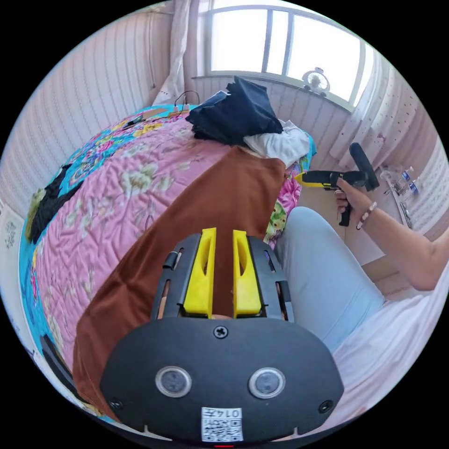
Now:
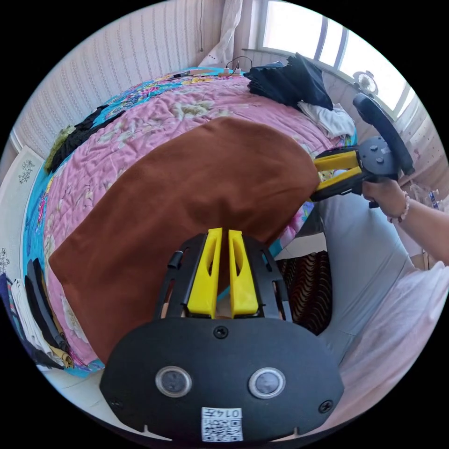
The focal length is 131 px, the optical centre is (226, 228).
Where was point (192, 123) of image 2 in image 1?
[138, 205]
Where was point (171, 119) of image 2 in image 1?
[121, 199]
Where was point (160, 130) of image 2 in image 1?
[112, 216]
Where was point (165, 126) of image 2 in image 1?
[115, 209]
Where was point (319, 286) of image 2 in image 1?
hidden
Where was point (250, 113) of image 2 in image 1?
[190, 176]
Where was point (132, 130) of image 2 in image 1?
[90, 214]
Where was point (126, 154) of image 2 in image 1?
[90, 248]
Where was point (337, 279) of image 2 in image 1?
hidden
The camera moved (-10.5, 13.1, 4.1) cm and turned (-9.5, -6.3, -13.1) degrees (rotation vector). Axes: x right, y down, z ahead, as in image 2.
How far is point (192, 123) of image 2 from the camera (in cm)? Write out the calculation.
Same point in image 1: (138, 205)
Lens distortion: too large to triangulate
Depth ~ 31.9 cm
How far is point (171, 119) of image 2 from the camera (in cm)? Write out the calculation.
Same point in image 1: (121, 199)
Lens distortion: too large to triangulate
Depth ~ 33.6 cm
